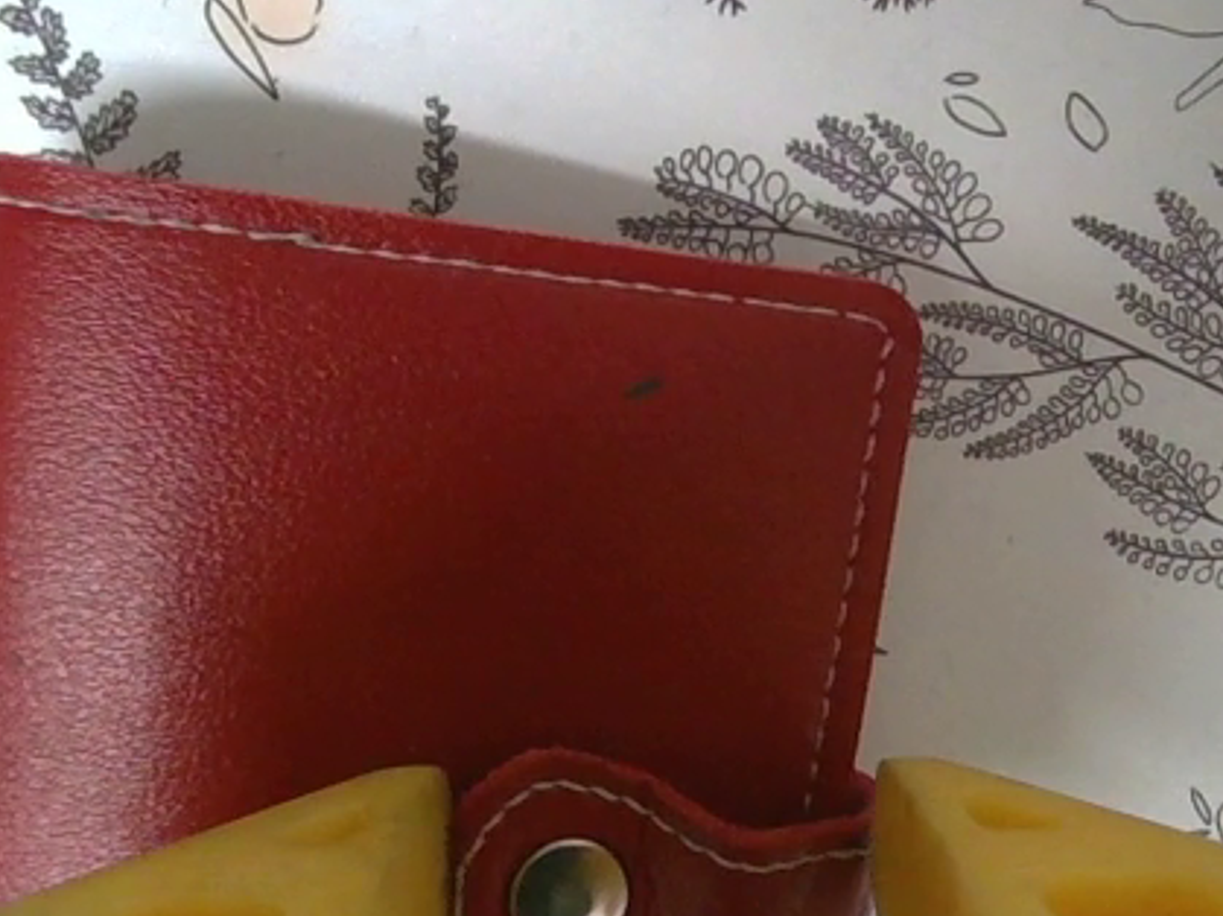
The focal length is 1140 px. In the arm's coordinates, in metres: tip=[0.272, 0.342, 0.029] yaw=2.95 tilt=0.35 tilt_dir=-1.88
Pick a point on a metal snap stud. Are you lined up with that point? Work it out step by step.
Metal snap stud: pixel (573, 885)
Going straight down, the gripper lands at: (665, 815)
Offset right in the picture ≈ -0.007 m
Offset up in the picture ≈ -0.002 m
Picture right, in the arm's axes = (cos(yaw), sin(yaw)) = (cos(2.95), sin(2.95)) = (-0.982, 0.190)
Picture up, in the arm's axes = (-sin(yaw), cos(yaw)) = (-0.190, -0.982)
Move = offset right · picture right + offset up · picture up = -0.007 · (-0.982, 0.190) + (-0.002) · (-0.190, -0.982) = (0.007, 0.001) m
New position = tip + move = (0.272, 0.342) + (0.007, 0.001) = (0.279, 0.343) m
Length of the move = √(0.007² + 0.001²) = 0.007 m
Lined up (within 0.02 m)? 0.007 < 0.02, so yes
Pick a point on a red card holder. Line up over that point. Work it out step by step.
Red card holder: pixel (334, 491)
Going straight down, the gripper lands at: (665, 815)
Offset right in the picture ≈ -0.025 m
Offset up in the picture ≈ 0.029 m
Picture right, in the arm's axes = (cos(yaw), sin(yaw)) = (cos(2.95), sin(2.95)) = (-0.982, 0.190)
Picture up, in the arm's axes = (-sin(yaw), cos(yaw)) = (-0.190, -0.982)
Move = offset right · picture right + offset up · picture up = -0.025 · (-0.982, 0.190) + 0.029 · (-0.190, -0.982) = (0.019, -0.033) m
New position = tip + move = (0.272, 0.342) + (0.019, -0.033) = (0.291, 0.309) m
Length of the move = √(0.019² + (-0.033)²) = 0.038 m
Lined up before the move (within 0.02 m)? 0.038 ≥ 0.02, so no
